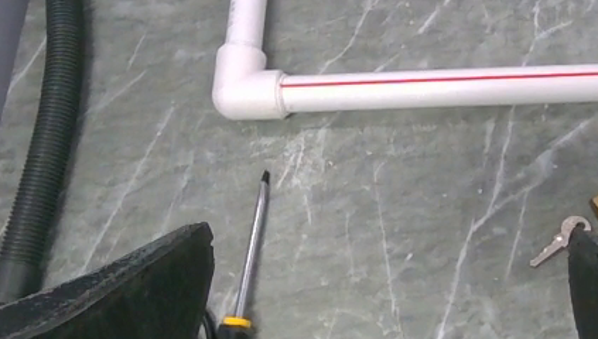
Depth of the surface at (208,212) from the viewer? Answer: approx. 427 millimeters
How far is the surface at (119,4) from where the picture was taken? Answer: approx. 505 millimeters
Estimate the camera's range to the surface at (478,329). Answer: approx. 356 millimeters
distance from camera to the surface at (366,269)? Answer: approx. 386 millimeters
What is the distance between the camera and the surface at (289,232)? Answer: approx. 408 millimeters
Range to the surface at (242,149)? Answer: approx. 436 millimeters
